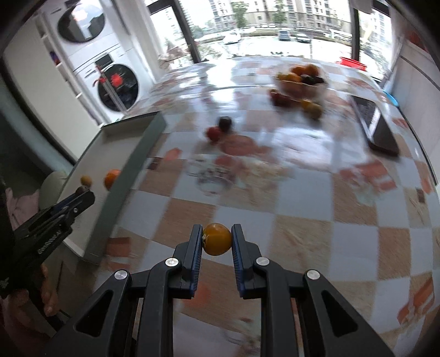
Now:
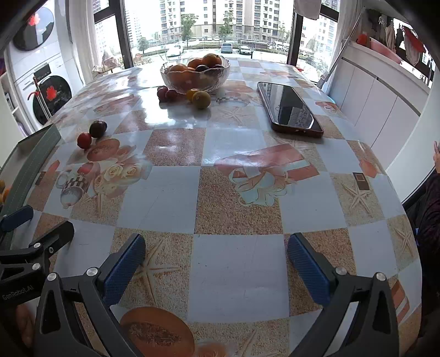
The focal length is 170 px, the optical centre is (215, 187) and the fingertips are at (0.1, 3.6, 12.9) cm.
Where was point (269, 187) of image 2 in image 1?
[370, 194]
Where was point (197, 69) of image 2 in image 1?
[304, 79]
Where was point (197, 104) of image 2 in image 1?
[312, 114]
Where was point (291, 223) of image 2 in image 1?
[382, 220]
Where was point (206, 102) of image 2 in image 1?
[319, 114]
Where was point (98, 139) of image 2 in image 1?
[225, 133]
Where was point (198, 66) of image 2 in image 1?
[302, 75]
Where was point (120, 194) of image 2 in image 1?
[274, 188]
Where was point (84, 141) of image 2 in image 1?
[215, 134]
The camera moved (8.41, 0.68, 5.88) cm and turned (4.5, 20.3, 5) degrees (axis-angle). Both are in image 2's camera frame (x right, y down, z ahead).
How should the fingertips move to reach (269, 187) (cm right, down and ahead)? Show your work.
In image 1: (370, 194)
Lens distortion: too large to triangulate
Depth ≈ 13.9 cm
Right of the camera ≈ 4.6 cm
Down from the camera ≈ 0.0 cm
Offset = (right, down, depth) − fingertips = (4.6, 0.0, 13.9) − (0.1, 3.6, 12.9) = (4.5, -3.6, 1.0) cm
Would the fingertips close on that exact spot? no
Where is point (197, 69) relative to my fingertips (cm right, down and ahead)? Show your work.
In image 1: (304, 79)
Lens distortion: too large to triangulate
Depth ≈ 23.8 cm
Right of the camera ≈ -3.1 cm
Down from the camera ≈ -20.3 cm
Offset = (right, down, depth) − fingertips = (-3.1, -20.3, 23.8) − (0.1, 3.6, 12.9) = (-3.2, -23.9, 10.9) cm
Would the fingertips close on that exact spot? no
